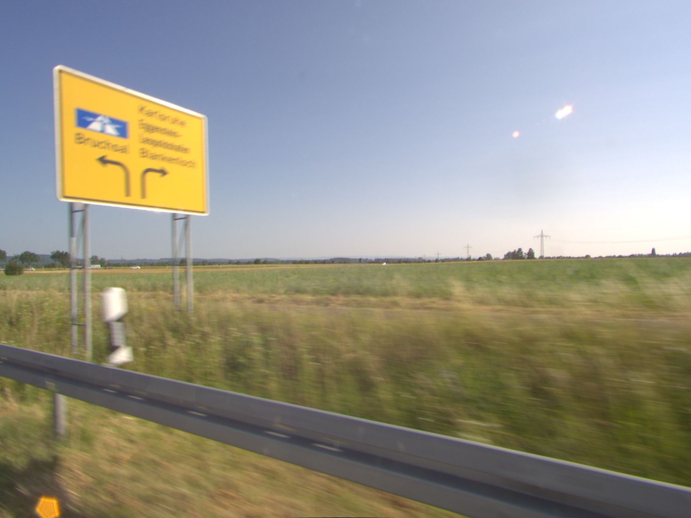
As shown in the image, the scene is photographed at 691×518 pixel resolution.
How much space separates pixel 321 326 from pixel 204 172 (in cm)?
372

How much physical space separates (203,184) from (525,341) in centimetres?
590

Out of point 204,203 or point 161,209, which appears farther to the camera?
point 204,203

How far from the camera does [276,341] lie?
5848mm

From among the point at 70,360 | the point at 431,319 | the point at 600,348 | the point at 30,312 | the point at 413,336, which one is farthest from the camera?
the point at 30,312

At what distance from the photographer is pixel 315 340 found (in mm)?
5582

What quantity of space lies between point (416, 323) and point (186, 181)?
4.67m

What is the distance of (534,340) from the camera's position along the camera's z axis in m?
4.65

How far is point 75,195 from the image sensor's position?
5.82 metres

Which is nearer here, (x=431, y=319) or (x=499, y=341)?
(x=499, y=341)

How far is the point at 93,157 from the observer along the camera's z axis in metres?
6.06

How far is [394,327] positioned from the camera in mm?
5465

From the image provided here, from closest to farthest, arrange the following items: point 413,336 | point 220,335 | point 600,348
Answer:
point 600,348 < point 413,336 < point 220,335

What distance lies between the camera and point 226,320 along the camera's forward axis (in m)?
6.59

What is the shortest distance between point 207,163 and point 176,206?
1.04m

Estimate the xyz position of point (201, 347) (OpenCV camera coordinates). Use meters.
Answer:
(-2.09, 1.24, 6.08)

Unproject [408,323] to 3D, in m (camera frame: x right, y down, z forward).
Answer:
(0.80, 0.79, 5.43)

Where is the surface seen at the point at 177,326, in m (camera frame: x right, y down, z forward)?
(-2.73, 1.06, 6.85)

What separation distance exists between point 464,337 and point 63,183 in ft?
18.4

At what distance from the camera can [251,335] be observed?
18.8 feet

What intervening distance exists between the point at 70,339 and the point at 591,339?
8.26 m

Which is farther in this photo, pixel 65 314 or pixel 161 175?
pixel 65 314

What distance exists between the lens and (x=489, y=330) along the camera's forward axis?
4.94 metres
